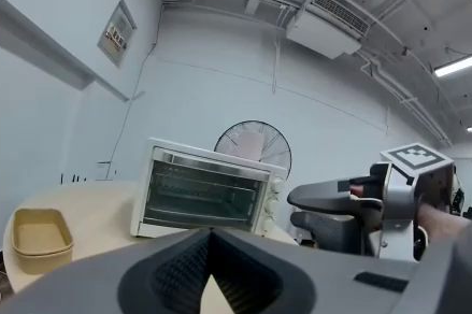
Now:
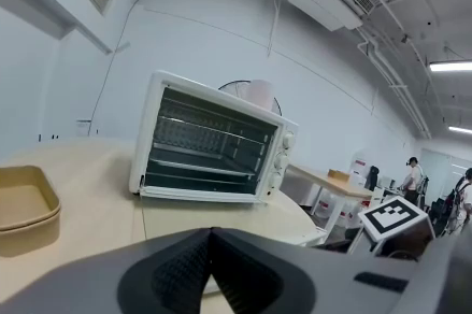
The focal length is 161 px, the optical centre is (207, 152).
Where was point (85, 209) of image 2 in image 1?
[93, 246]
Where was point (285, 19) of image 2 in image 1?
[287, 56]
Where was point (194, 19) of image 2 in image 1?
[201, 67]
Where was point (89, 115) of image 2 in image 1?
[109, 157]
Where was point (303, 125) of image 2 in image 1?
[317, 156]
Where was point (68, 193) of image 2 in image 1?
[81, 232]
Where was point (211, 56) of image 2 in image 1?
[219, 99]
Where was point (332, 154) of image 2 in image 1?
hidden
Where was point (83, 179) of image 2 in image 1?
[95, 221]
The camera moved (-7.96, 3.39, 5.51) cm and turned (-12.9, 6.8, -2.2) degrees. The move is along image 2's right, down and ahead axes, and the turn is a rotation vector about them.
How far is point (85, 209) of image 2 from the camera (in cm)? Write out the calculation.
Match in image 1: (93, 246)
Lens distortion: too large to triangulate
Depth ~ 24.0 cm
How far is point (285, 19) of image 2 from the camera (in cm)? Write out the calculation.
Match in image 1: (287, 56)
Lens distortion: too large to triangulate
Depth ~ 171.4 cm
